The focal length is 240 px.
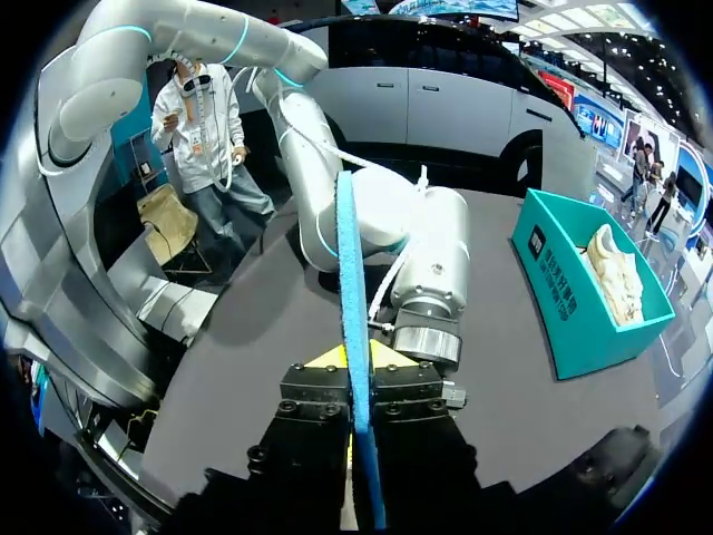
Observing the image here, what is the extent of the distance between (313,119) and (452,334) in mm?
394

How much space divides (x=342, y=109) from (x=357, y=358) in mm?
2467

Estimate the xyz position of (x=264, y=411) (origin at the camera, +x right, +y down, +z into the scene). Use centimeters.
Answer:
(-13.1, 21.0, 25.0)

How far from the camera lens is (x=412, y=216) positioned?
0.971 ft

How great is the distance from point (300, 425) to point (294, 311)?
33.6 cm

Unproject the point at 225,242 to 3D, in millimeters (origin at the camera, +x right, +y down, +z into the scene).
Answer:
(-879, -94, 1349)

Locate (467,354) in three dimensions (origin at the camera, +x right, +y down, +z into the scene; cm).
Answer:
(15.7, 14.6, 30.5)

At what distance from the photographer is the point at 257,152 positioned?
2442mm

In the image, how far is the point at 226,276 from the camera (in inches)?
64.37

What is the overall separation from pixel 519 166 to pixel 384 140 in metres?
1.507

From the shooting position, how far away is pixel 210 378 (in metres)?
0.278

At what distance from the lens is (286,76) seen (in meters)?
0.352

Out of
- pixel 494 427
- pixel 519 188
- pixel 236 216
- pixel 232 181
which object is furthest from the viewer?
pixel 519 188

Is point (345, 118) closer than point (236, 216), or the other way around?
point (236, 216)

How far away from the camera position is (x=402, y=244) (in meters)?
0.301

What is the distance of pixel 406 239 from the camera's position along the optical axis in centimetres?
29.8

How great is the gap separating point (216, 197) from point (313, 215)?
46.86 inches

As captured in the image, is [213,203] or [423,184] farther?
[213,203]

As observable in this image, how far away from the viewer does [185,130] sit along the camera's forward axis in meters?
0.842

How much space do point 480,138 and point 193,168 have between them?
7.988 feet

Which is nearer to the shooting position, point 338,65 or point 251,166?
point 338,65

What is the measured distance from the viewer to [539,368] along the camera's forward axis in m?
0.261

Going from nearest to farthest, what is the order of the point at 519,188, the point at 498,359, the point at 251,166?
the point at 498,359
the point at 519,188
the point at 251,166
